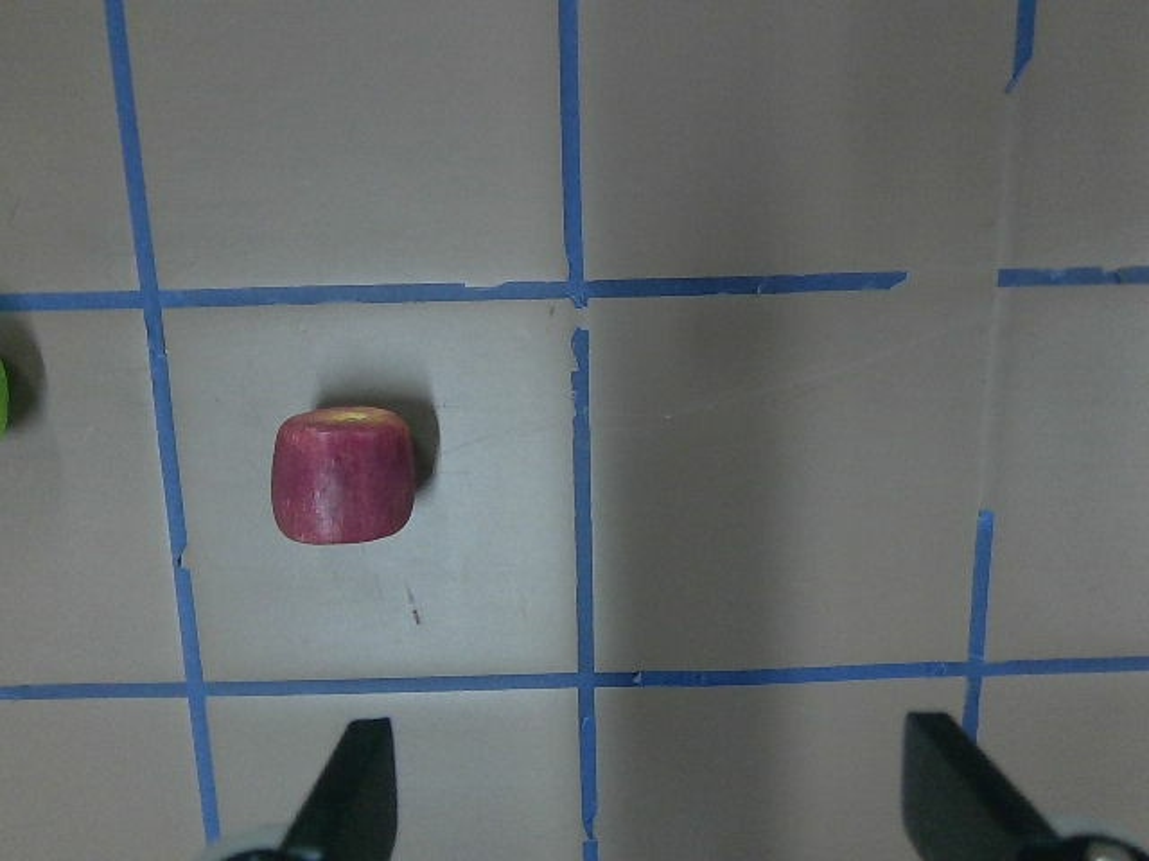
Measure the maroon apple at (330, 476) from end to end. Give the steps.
Actual span ≈ 7.4 cm
Opposite edges: (271, 476), (415, 476)
Apparent span = 415 - 271 = 144 px
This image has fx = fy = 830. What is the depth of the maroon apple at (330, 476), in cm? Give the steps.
Distance = focal length × actual span / apparent span = 830 × 7.4 / 144 = 42.7 cm
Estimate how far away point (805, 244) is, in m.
0.463
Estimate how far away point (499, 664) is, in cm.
51.4
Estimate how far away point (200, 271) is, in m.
0.464
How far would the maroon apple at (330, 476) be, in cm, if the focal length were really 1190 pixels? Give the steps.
Distance = focal length × actual span / apparent span = 1190 × 7.4 / 144 = 61.2 cm
